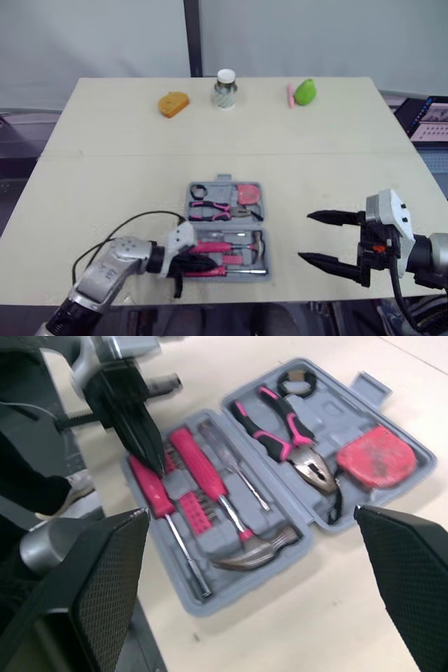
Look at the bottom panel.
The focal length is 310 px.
[request] How much jaw opening does the tape measure seen at (376, 456) require? Round it.
[reply] 6 centimetres
[request] How far off is the slim screwdriver seen at (232, 468) from whoever took this picture? Round it.
[reply] 30 centimetres
[request] Which of the hammer seen at (257, 550) and the tape roll seen at (297, 383) is at the greater distance from the camera?
[reply] The tape roll
[request] Say the depth of the pliers seen at (308, 465). Round it.
[reply] 28 centimetres
[request] How much is the distance from the tape measure seen at (376, 456) to the hammer seen at (257, 550)? Round it.
[reply] 13 centimetres
